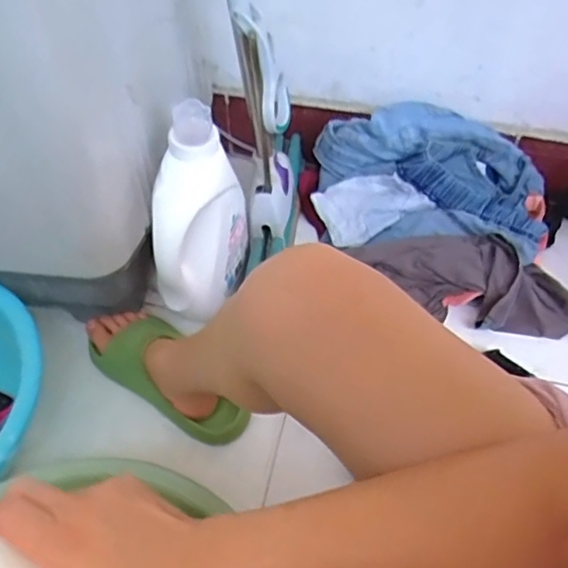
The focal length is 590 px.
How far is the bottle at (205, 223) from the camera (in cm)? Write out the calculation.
Endpoints: (193, 98), (203, 320)
Actual span ≈ 29.0 cm
Span in the image = √((203 - 193)² + (320 - 98)²) = 222 px
Distance from the camera = focal length × actual span / span in the image = 590 × 29.0 / 222 = 77.1 cm
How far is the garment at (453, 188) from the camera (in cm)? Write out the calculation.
Endpoints: (320, 168), (544, 189)
Actual span ≈ 36.0 cm
Span in the image = √((544 - 320)² + (189 - 168)²) = 225 px
Distance from the camera = focal length × actual span / span in the image = 590 × 36.0 / 225 = 94.4 cm
